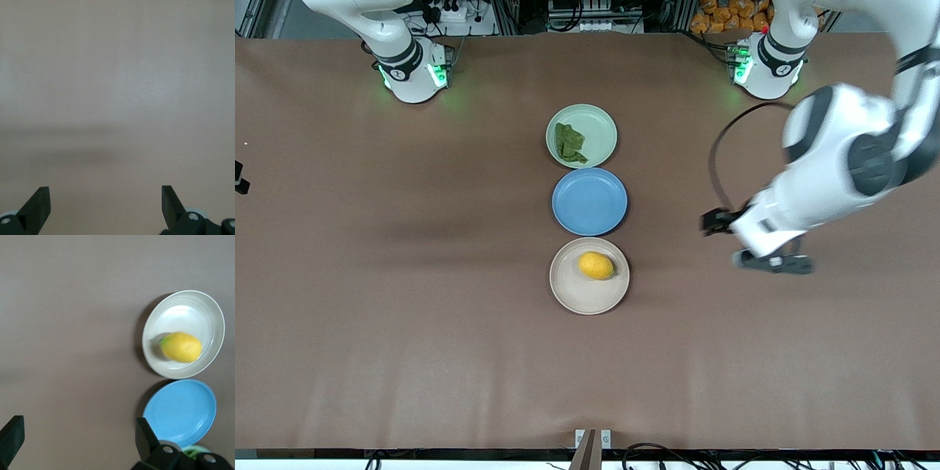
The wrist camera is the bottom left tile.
[INFO] horizontal and vertical gripper correction for the lemon at (181, 346): 19.0 cm right; 5.9 cm up.
